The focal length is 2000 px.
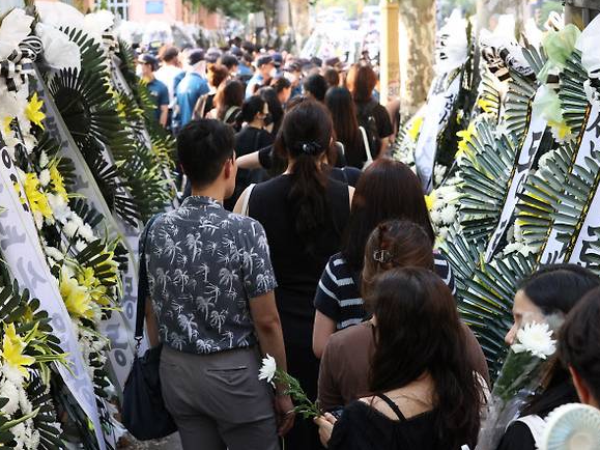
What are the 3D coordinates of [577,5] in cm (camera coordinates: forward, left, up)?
(942, -131, 103)

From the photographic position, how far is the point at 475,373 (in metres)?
5.43

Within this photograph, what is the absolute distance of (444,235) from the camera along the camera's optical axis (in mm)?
11053

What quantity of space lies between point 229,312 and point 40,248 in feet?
5.39

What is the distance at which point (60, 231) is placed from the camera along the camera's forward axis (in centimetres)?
965

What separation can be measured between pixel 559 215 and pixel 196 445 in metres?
1.77

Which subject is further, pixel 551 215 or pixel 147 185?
pixel 147 185

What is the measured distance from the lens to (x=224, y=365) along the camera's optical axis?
7.19 m

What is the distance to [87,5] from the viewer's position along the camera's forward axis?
1828 cm

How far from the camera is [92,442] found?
826 centimetres

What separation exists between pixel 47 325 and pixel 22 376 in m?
0.43

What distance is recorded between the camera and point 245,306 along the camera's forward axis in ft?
23.7

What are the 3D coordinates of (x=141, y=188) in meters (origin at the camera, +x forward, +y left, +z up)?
(11.83, 0.94, 0.22)

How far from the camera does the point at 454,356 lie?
5.08m

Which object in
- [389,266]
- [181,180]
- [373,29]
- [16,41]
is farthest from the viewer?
[373,29]

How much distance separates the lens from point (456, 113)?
14.4 metres

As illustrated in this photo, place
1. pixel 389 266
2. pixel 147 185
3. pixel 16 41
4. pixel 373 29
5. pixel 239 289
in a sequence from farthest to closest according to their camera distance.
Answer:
pixel 373 29, pixel 147 185, pixel 16 41, pixel 239 289, pixel 389 266

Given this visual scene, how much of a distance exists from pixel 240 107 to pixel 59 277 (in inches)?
280

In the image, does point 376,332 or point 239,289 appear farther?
point 239,289

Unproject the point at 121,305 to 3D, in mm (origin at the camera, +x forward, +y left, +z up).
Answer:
(10709, 954, -430)

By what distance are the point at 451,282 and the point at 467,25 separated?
8.33 metres

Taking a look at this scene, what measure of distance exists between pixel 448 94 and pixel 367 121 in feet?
5.23

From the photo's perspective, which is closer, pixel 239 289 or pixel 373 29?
pixel 239 289
